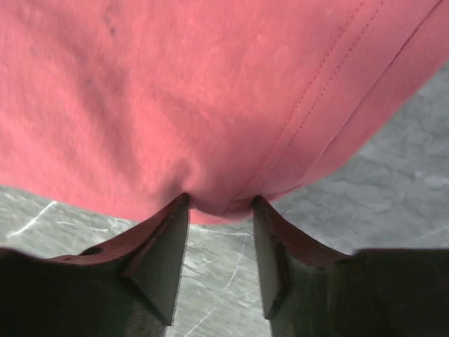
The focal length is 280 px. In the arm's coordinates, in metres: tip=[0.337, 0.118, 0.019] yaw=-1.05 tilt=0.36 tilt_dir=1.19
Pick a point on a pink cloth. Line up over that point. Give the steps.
Pink cloth: at (137, 103)
Where the gripper would land: (220, 201)
Offset right in the picture ~ -0.038 m
Offset up in the picture ~ 0.052 m
Picture right, in the arm's axes = (cos(yaw), sin(yaw)) = (cos(-1.05), sin(-1.05)) = (0.498, -0.867)
Picture up, in the arm's axes = (-sin(yaw), cos(yaw)) = (0.867, 0.498)
Move = offset right * picture right + offset up * picture up = -0.038 * (0.498, -0.867) + 0.052 * (0.867, 0.498) = (0.026, 0.059) m
New position = tip + move = (0.337, 0.118) + (0.026, 0.059) = (0.363, 0.177) m
Length of the move = sqrt(0.026**2 + 0.059**2) = 0.064 m
Lined up before the move (within 0.02 m)? 0.064 >= 0.02, so no
